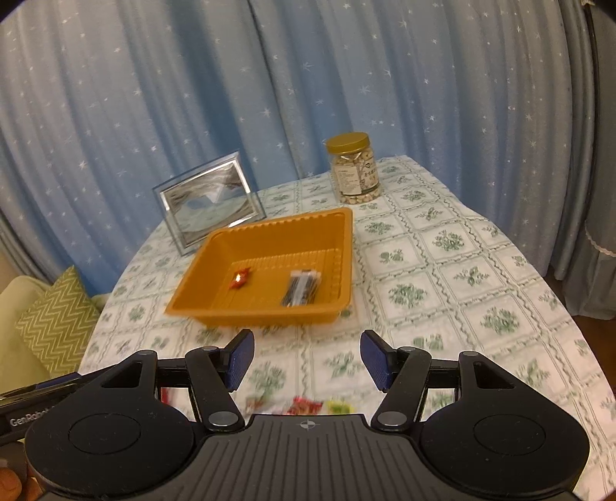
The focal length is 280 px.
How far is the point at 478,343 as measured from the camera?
11.21 inches

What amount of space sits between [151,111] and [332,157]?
589 mm

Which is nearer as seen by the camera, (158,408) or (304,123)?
(158,408)

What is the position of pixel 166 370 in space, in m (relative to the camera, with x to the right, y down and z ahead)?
(-0.045, 0.034, 0.081)

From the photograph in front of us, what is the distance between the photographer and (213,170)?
0.595 metres

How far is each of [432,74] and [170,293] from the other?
3.080 feet

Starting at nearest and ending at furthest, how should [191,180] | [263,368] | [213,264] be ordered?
1. [263,368]
2. [213,264]
3. [191,180]

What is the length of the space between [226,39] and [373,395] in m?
0.822

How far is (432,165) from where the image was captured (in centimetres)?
88.1

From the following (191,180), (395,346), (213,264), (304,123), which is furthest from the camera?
(304,123)

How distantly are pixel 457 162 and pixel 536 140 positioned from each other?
1.369 feet

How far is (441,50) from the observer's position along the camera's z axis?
62.9 centimetres

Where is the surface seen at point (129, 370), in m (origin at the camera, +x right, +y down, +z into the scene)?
(-0.055, 0.032, 0.073)

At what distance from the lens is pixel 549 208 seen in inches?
35.81

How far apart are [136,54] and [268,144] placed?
52.7 cm

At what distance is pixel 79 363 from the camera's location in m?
0.776

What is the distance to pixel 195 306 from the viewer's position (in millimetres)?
435

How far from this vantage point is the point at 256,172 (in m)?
0.803

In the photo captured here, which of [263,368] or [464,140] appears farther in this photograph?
[464,140]

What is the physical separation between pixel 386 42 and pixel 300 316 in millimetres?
746

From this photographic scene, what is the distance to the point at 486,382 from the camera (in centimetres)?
7.1

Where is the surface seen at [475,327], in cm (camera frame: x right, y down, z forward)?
(20.5, 7.4, 30.3)
